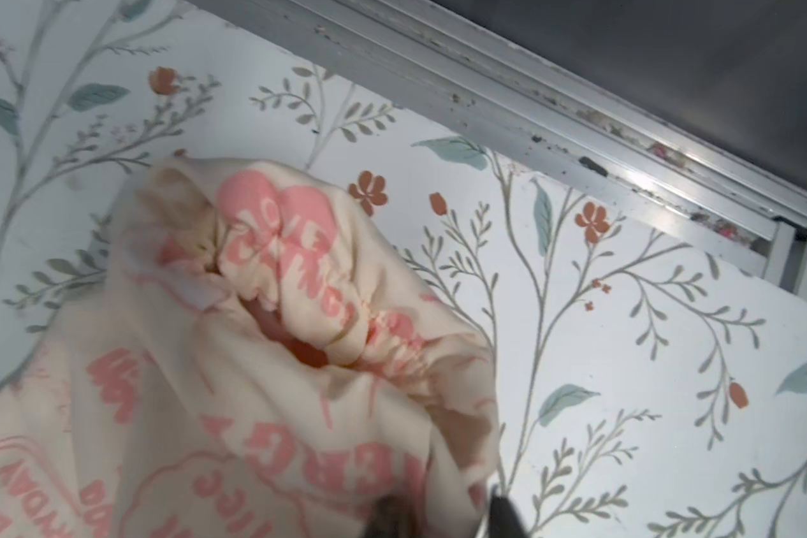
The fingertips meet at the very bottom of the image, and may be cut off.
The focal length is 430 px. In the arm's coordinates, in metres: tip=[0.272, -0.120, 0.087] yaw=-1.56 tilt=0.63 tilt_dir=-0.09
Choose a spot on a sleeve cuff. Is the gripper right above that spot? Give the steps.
Sleeve cuff: pixel (321, 327)
Spot straight below the gripper: (457, 524)
Offset right in the picture ≈ -0.039 m
Offset up in the picture ≈ 0.042 m
Picture right, in the arm's axes = (cos(yaw), sin(yaw)) = (cos(-1.56), sin(-1.56)) = (0.011, -1.000)
Picture up, in the arm's axes = (-sin(yaw), cos(yaw)) = (1.000, 0.011)
Move = offset right × picture right + offset up × picture up = -0.039 × (0.011, -1.000) + 0.042 × (1.000, 0.011) = (0.042, 0.039) m
Goal = tip + move = (0.272, -0.120) + (0.042, 0.039) = (0.314, -0.081) m
Length of the move = √(0.042² + 0.039²) = 0.057 m
Lined up (within 0.02 m)? 0.057 ≥ 0.02, so no
